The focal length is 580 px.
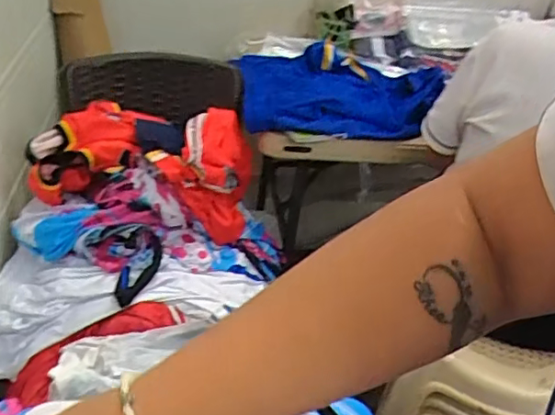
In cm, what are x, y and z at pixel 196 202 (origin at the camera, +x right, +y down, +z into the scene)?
(-15.1, -0.9, 107.1)

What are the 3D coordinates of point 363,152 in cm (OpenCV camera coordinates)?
(16.8, -10.7, 112.6)

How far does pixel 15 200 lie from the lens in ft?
3.676

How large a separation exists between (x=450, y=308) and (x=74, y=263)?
2.634 ft

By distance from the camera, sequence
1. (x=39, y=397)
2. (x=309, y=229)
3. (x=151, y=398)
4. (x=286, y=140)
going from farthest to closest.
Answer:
(x=309, y=229), (x=286, y=140), (x=39, y=397), (x=151, y=398)

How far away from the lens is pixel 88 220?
3.085 ft

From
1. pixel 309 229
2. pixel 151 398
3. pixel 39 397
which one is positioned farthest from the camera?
pixel 309 229

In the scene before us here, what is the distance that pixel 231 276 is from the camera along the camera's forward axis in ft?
3.493

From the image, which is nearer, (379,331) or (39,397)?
(379,331)

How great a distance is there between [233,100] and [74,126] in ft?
1.031

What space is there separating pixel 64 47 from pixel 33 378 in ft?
2.992

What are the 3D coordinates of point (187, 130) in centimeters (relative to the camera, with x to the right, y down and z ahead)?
(-16.7, -14.3, 107.2)

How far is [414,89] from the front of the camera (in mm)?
1208

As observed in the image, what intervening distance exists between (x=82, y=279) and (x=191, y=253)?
21.0 cm

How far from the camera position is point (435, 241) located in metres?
0.287

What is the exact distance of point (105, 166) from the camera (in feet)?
3.245

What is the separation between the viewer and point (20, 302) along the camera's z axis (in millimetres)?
916

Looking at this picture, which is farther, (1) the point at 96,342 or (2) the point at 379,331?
(1) the point at 96,342

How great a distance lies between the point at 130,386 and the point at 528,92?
733mm

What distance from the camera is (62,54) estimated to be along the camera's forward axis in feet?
4.886

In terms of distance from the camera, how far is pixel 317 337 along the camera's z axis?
0.287 meters

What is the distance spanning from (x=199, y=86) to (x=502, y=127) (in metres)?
0.596

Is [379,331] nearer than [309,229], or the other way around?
[379,331]
